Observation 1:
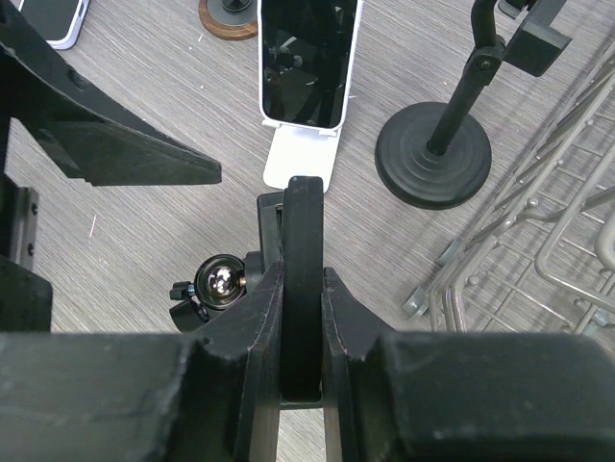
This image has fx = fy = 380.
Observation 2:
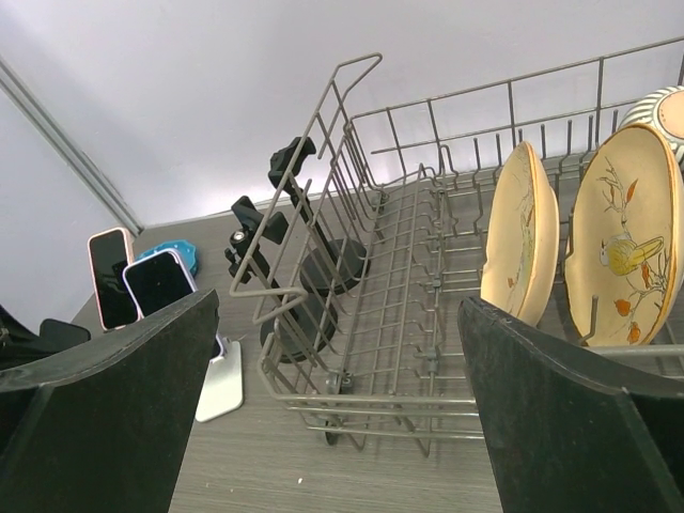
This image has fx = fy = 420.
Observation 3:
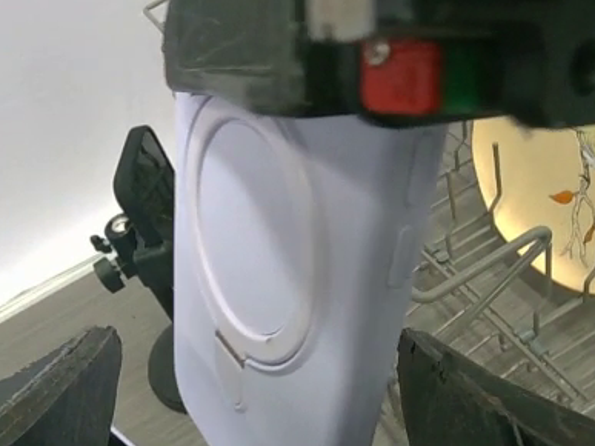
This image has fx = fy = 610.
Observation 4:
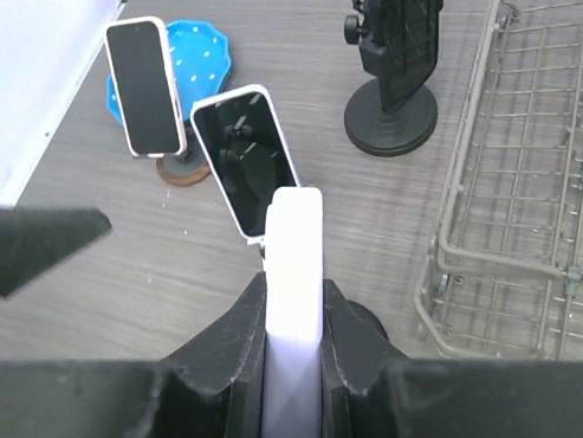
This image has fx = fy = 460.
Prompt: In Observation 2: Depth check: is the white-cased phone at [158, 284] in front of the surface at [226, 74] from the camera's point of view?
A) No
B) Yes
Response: B

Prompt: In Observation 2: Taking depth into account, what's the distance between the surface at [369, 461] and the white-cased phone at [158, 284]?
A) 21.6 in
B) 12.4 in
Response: B

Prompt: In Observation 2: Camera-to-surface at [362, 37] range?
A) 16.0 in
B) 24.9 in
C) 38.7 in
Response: B

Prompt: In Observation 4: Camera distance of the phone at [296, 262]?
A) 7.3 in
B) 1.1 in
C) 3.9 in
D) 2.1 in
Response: C

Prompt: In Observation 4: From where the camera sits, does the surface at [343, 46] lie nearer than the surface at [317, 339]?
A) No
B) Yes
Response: A

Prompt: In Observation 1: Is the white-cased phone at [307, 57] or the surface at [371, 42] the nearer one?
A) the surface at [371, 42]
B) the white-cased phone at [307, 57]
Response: B

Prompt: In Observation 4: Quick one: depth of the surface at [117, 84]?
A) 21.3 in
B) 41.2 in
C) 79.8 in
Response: A

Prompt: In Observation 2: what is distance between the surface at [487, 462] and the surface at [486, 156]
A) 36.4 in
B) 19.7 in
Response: B

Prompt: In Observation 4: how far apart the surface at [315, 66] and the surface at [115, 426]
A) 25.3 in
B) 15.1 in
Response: A

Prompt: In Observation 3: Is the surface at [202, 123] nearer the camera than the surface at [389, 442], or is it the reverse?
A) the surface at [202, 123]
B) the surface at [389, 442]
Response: A

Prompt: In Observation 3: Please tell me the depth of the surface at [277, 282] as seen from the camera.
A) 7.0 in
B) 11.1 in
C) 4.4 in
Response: C

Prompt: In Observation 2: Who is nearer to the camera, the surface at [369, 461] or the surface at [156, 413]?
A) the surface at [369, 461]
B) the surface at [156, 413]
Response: B

